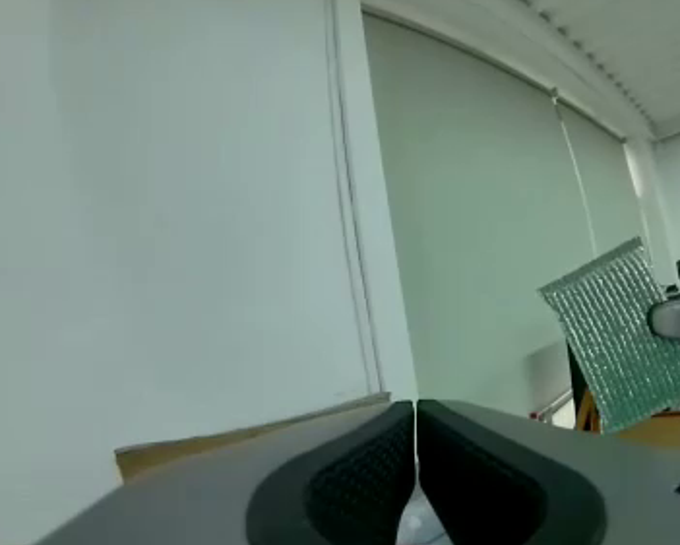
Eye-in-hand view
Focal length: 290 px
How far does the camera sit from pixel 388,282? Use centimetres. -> The camera is 73.6cm from pixel 388,282.
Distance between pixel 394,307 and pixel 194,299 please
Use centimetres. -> Around 46.0cm, point to point.
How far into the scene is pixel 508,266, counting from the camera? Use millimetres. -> Close to 1169mm.
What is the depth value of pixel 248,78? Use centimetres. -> Approximately 72.9cm.
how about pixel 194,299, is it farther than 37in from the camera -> no
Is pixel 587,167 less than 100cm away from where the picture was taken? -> no
